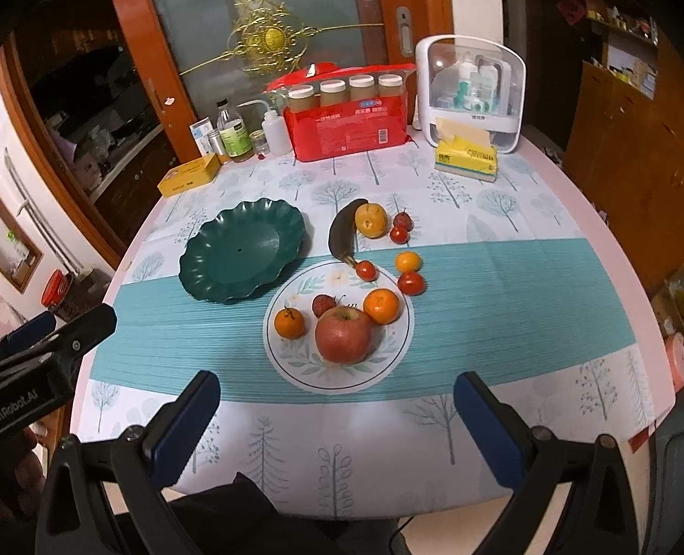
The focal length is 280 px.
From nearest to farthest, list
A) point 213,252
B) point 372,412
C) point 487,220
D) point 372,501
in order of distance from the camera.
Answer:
point 372,501, point 372,412, point 487,220, point 213,252

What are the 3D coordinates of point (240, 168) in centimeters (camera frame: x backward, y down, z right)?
(-69.8, -30.8, -28.2)

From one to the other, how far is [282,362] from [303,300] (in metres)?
0.097

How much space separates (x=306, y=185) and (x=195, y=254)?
10.83 inches

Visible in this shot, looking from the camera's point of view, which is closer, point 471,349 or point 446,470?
point 446,470

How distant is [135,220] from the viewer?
4.317 ft

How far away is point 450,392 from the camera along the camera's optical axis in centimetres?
28.4

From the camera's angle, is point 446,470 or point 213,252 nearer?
point 446,470

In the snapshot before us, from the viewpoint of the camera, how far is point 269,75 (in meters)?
0.629

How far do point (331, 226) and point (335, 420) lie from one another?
0.950ft

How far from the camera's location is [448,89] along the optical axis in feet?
1.711

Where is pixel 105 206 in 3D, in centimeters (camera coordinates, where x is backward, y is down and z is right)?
(-105.4, -40.7, -126.1)

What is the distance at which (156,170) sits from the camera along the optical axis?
1.506 metres

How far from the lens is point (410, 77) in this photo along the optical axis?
59.6cm

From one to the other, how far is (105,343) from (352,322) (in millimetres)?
499

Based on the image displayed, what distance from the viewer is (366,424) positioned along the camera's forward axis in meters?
0.278

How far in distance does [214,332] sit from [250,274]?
0.111m

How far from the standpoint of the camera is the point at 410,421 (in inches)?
10.72

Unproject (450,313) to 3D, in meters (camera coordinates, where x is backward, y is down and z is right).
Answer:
(-0.347, 0.046, 0.144)

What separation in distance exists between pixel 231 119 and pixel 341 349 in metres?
0.688

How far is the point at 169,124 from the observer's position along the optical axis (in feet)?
2.244

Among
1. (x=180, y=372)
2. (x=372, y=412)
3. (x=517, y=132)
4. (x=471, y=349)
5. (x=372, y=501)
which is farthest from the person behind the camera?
(x=517, y=132)

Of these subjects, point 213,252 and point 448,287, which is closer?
point 448,287
